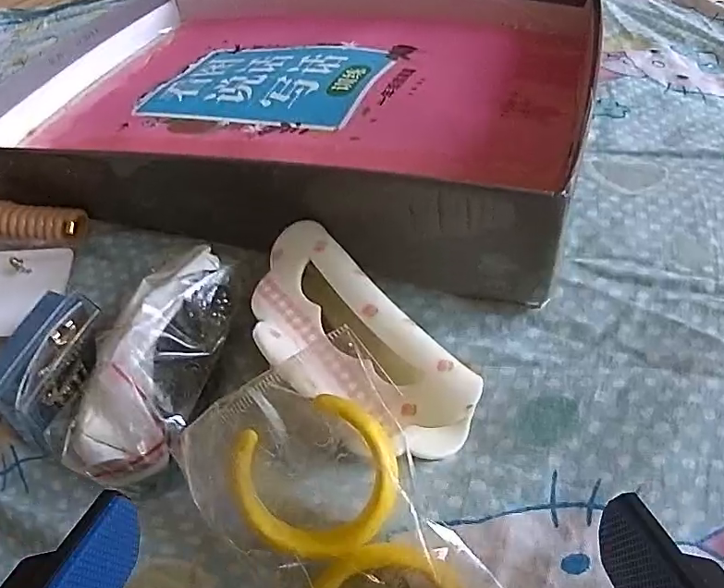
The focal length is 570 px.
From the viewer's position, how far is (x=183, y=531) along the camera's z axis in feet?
0.432

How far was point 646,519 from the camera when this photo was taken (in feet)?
0.293

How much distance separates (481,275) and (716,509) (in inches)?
3.67

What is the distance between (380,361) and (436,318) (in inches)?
1.49

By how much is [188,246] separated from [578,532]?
158 millimetres

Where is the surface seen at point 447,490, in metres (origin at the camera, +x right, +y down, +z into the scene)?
(0.021, 0.049, 0.134)

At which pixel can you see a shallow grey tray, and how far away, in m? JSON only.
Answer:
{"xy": [247, 206], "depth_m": 0.175}

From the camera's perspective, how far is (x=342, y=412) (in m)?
0.121

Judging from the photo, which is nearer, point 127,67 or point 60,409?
point 60,409

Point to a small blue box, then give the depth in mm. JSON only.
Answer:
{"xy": [48, 354], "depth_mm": 149}

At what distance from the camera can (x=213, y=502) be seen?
4.69 inches

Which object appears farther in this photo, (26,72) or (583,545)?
(26,72)

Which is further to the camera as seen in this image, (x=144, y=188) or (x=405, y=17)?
(x=405, y=17)

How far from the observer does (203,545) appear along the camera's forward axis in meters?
0.128

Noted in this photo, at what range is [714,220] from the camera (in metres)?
0.179

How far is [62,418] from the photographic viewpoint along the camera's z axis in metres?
0.142

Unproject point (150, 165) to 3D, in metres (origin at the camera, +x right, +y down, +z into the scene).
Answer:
(-0.069, -0.043, 0.174)

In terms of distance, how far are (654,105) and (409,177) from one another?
17.2 centimetres

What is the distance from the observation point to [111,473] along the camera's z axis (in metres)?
0.134
